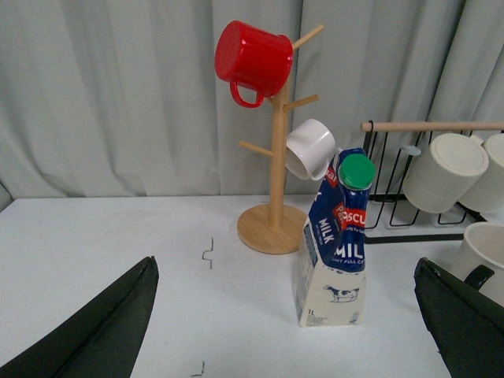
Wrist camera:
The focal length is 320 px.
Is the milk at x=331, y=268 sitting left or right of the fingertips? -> right
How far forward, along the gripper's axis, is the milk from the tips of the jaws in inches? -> 5.7 inches
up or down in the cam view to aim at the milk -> down
